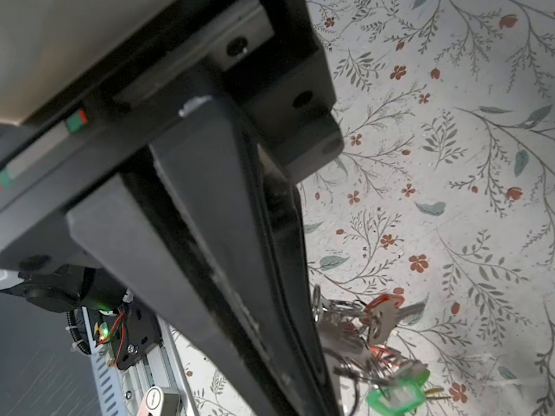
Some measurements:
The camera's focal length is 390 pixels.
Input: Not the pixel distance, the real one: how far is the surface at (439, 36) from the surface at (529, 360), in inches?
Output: 12.1 inches or so.
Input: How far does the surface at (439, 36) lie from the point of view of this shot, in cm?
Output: Maybe 41.6 centimeters.
